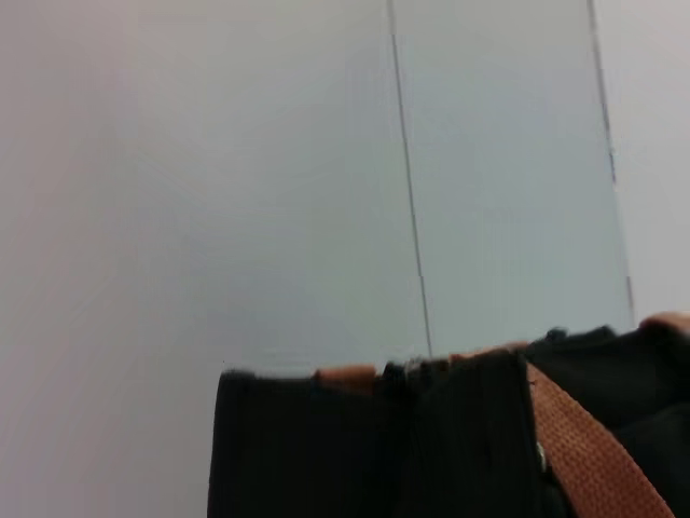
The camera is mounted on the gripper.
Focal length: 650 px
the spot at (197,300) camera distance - 497 mm
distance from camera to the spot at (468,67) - 734 mm
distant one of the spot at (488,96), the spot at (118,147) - the spot at (488,96)
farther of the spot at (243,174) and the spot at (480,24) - the spot at (480,24)
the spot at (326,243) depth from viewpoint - 574 mm
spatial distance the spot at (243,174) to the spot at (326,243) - 98 mm
